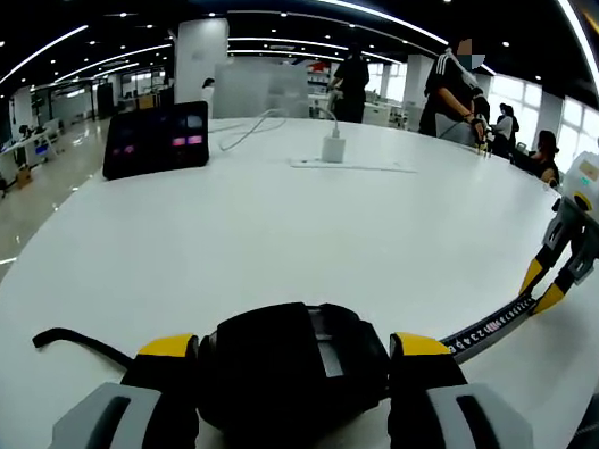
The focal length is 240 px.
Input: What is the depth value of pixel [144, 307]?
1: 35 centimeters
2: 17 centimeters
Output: 2: 17 centimeters
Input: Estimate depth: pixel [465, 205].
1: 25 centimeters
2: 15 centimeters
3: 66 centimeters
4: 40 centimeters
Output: 4: 40 centimeters
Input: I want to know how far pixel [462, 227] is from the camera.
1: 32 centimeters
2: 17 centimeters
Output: 1: 32 centimeters
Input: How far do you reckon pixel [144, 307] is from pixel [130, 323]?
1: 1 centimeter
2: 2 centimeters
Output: 2: 2 centimeters
